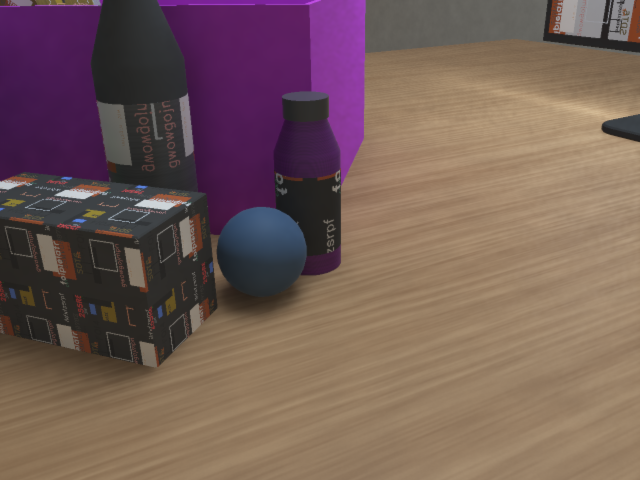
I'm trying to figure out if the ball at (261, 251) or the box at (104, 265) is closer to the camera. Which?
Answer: the box
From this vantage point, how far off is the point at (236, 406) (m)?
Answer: 0.306 meters
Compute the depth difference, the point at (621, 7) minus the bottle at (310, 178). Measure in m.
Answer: 0.379 meters
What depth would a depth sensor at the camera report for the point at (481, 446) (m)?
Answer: 0.278 meters
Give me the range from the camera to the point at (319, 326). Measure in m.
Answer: 0.371 meters
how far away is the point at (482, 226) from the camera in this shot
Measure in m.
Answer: 0.502 meters
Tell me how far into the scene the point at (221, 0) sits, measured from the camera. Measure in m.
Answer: 0.712 meters
